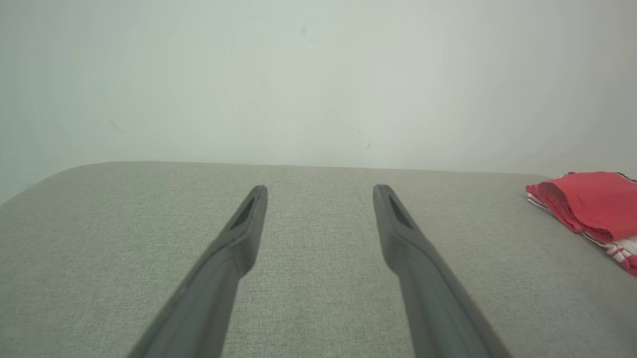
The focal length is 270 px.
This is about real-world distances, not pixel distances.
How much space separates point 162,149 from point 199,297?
2.128ft

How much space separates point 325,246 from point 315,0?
499 millimetres

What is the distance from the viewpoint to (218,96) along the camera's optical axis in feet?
1.916

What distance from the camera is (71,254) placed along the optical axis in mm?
252

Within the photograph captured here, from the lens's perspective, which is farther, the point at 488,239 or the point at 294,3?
the point at 294,3

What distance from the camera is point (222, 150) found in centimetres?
63.1

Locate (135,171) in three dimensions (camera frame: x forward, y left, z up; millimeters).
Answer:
(422, 295, 12)

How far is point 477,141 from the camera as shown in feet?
2.334

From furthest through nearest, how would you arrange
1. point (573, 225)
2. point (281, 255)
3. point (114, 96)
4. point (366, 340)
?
1. point (114, 96)
2. point (573, 225)
3. point (281, 255)
4. point (366, 340)

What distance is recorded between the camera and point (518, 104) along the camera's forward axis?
685 mm

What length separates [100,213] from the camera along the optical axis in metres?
0.312

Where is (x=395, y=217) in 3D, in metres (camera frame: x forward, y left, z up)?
(0.090, -0.026, -0.013)

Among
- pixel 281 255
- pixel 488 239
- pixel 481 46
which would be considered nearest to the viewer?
pixel 281 255

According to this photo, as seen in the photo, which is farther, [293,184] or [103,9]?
[103,9]

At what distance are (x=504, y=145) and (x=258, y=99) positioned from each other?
66.6 cm

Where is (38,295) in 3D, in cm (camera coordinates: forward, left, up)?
(21.1, 24.2, -10.1)

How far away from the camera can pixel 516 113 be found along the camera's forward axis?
69.4 centimetres

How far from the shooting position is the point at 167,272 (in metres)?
0.244

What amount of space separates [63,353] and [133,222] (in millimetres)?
149

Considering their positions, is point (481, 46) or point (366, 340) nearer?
point (366, 340)

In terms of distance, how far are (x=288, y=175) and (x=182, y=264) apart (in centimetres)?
22.7

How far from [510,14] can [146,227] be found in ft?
2.687

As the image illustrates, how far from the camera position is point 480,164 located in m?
0.744
